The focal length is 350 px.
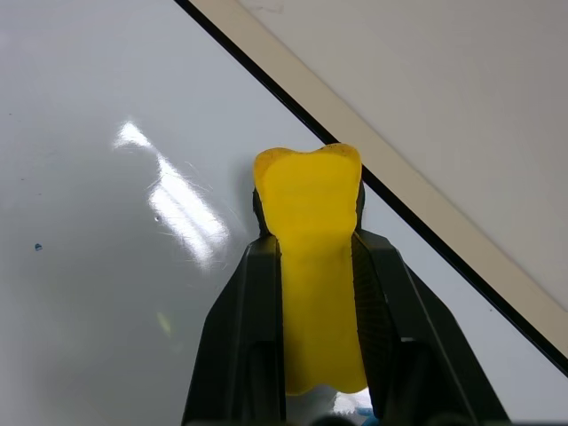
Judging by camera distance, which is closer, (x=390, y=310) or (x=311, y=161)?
(x=390, y=310)

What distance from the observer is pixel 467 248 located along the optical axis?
0.406ft

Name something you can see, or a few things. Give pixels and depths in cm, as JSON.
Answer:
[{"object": "eraser", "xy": [308, 186], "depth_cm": 10.0}]

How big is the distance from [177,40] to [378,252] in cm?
11.0

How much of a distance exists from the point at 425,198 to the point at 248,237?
0.216ft

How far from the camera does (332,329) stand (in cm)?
9.2

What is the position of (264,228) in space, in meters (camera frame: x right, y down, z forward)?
(-0.004, 0.005, 0.102)

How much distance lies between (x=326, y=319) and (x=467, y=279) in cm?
6.1

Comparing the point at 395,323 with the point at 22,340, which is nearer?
the point at 395,323

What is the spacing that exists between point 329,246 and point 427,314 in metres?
0.035

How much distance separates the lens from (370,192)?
0.126 meters

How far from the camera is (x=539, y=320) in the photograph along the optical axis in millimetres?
119

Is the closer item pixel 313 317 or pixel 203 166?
pixel 313 317

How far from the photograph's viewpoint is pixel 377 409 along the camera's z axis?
0.075m

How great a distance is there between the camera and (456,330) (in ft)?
0.216

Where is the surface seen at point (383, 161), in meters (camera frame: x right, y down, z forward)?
(0.039, -0.019, 0.131)

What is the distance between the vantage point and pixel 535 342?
120 mm

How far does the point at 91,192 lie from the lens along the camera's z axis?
0.118 meters
